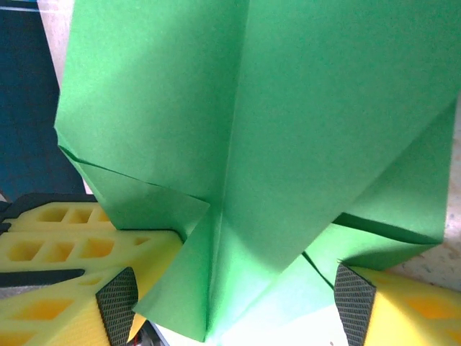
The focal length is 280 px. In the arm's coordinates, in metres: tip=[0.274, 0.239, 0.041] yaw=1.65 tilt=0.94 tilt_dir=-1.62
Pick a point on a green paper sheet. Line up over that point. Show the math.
Green paper sheet: pixel (234, 124)
Spot straight below the gripper: (264, 265)
Offset right in the image: about -0.011 m
Offset up in the image: about 0.049 m
Image right, in the arm's axes = (cos(yaw), sin(yaw)) = (cos(1.65), sin(1.65)) = (-0.079, 0.997)
Image up, in the arm's axes = (-sin(yaw), cos(yaw)) = (-0.997, -0.079)
Move = offset right * image right + offset up * image up = -0.011 * (-0.079, 0.997) + 0.049 * (-0.997, -0.079) = (-0.048, -0.015) m
Target = tip + move = (0.274, 0.239) + (-0.048, -0.015) = (0.226, 0.224) m
Distance to move = sqrt((-0.048)^2 + (-0.015)^2) = 0.050 m
Lined up already (within 0.02 m)? 0.050 >= 0.02, so no
